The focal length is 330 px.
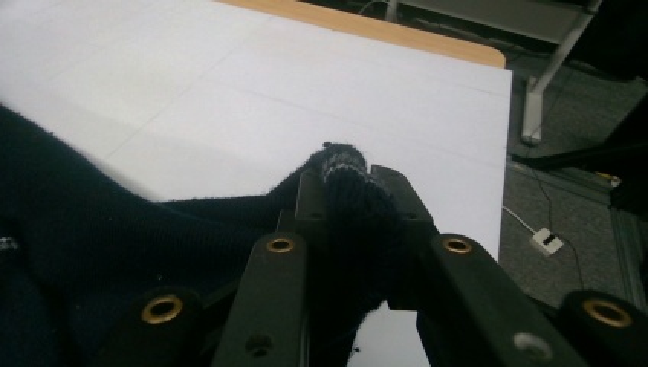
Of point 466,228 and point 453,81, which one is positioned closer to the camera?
point 466,228

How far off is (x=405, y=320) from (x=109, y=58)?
1.170 feet

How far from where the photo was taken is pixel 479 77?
0.348 m

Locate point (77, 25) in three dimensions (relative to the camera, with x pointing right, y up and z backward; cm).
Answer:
(-27.2, 17.5, -36.5)

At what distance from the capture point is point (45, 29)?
1.163ft

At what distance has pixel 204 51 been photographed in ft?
1.137

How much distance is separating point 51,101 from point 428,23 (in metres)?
1.733

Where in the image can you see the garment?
(92, 230)

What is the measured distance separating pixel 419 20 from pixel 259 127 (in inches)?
65.47

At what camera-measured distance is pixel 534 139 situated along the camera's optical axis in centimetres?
129.8

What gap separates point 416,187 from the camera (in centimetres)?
24.7

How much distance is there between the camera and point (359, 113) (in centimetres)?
29.7

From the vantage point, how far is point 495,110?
1.027 feet

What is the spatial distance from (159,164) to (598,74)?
7.222ft

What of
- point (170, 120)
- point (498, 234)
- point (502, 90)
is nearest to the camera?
point (498, 234)

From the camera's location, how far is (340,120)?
0.291 m

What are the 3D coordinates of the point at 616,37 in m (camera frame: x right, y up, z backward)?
(1.355, 0.674, -1.529)

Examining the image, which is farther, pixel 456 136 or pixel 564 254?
pixel 564 254
